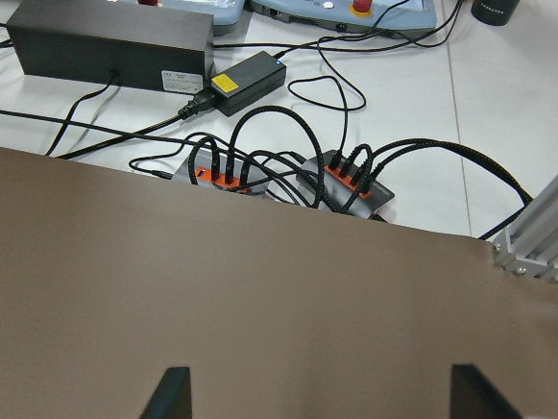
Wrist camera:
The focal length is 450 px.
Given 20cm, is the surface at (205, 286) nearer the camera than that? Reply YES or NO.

NO

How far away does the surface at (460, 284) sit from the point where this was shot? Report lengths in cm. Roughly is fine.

37cm

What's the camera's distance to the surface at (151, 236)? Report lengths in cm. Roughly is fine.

36cm

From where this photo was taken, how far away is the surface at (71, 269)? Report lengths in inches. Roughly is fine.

13in

